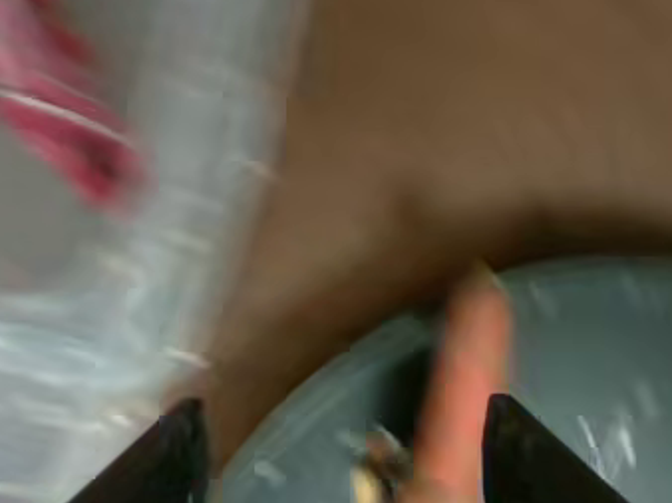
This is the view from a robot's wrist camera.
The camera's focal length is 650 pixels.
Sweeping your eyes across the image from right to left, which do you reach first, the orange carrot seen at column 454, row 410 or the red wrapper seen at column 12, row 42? the orange carrot
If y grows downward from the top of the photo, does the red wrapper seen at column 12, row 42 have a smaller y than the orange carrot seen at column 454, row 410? yes
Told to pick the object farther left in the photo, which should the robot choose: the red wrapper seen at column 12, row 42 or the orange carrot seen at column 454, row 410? the red wrapper
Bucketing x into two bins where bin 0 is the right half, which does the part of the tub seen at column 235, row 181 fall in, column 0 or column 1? column 1
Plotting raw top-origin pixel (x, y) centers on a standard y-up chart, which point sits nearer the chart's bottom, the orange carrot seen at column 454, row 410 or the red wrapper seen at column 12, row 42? the red wrapper
